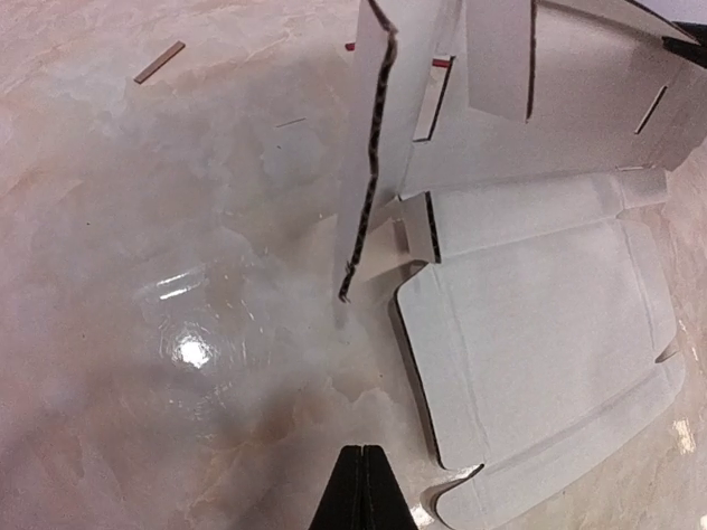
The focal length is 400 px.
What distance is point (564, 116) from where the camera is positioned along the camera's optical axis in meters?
0.123

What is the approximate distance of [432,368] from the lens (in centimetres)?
13.3

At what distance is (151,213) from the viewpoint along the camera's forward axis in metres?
0.126

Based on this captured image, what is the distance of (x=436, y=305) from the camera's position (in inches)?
5.49

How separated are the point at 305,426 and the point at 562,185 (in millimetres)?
149

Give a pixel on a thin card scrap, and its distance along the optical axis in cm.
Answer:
(160, 62), 14.7 cm

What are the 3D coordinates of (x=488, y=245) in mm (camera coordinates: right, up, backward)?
(53, 8, -150)

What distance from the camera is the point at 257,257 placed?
0.131m

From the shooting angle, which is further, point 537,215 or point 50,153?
point 537,215

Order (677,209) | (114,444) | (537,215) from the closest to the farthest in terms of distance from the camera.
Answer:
1. (114,444)
2. (537,215)
3. (677,209)

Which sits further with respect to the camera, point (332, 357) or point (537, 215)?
point (537, 215)

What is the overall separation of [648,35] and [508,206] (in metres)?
0.091

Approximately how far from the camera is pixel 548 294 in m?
0.152

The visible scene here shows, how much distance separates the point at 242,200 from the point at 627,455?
0.675 ft

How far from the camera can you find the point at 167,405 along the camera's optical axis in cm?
10.9

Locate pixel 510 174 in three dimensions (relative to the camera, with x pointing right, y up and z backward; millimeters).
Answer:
(63, 36, -147)

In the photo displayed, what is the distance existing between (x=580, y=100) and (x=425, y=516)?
0.156m

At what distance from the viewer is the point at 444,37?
0.084m
